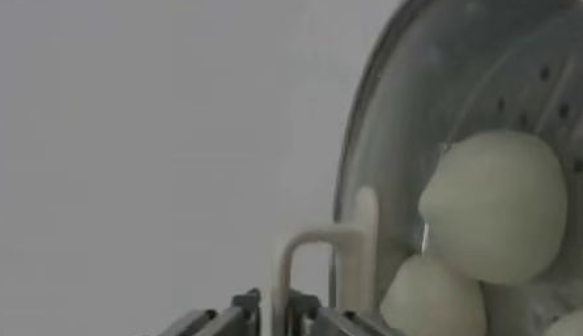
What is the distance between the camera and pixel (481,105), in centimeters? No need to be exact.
Approximately 26 cm.
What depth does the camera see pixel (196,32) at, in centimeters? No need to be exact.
50 cm.
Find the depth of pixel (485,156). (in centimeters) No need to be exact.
Roughly 22 cm from the viewpoint.
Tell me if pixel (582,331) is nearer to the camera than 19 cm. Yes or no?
yes
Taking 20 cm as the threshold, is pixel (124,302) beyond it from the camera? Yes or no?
yes
